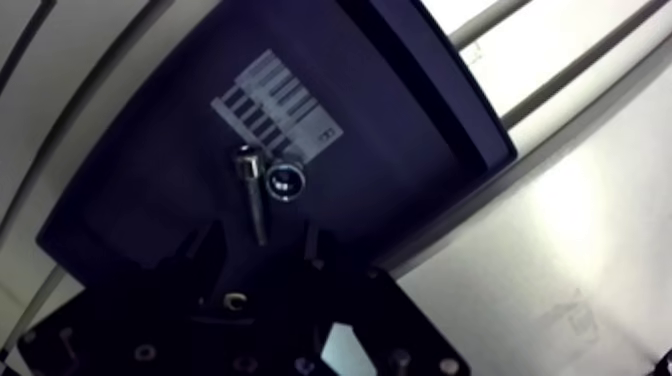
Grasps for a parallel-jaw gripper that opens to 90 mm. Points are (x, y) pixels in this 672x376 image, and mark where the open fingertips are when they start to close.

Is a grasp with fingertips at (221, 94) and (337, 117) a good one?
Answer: No

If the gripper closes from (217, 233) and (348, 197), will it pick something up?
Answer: No

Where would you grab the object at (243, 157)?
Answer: [[200, 176], [346, 177]]

